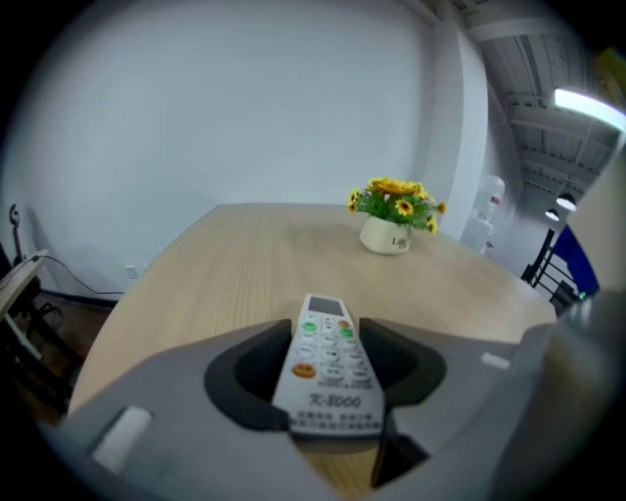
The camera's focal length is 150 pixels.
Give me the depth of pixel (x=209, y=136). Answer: Approx. 18.0 in
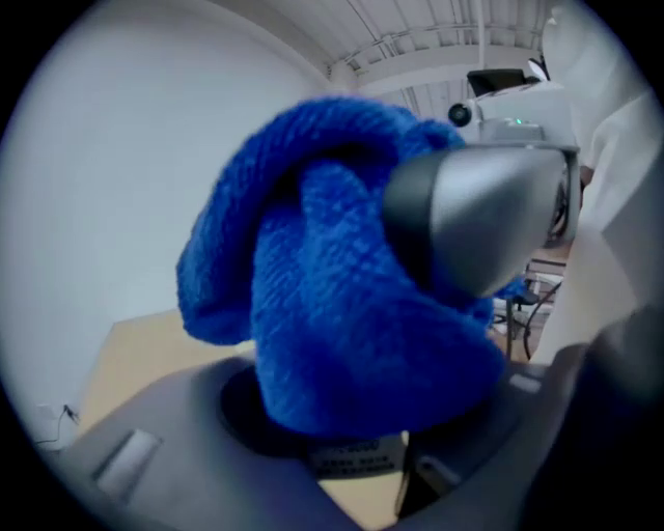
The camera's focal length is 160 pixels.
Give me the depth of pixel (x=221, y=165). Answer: Approx. 24.2 in
